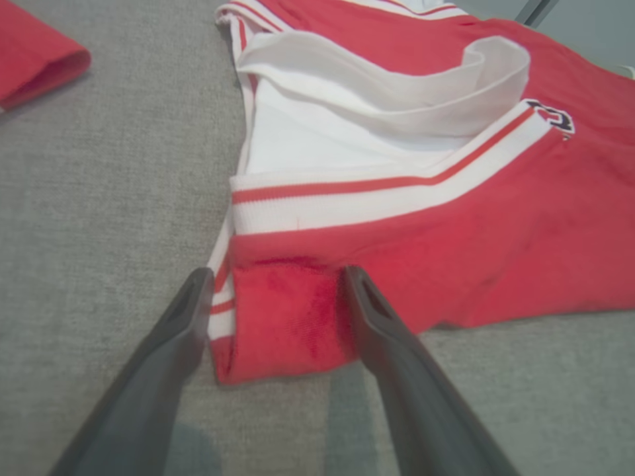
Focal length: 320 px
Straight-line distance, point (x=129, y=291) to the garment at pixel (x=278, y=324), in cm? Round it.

~5 centimeters

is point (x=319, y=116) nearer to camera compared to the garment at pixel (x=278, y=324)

no

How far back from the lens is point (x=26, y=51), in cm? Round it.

It's roughly 10 centimeters from the lens.

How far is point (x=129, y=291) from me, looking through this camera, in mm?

Roughly 89 millimeters.

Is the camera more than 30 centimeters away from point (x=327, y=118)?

no

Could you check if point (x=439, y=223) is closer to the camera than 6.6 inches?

yes

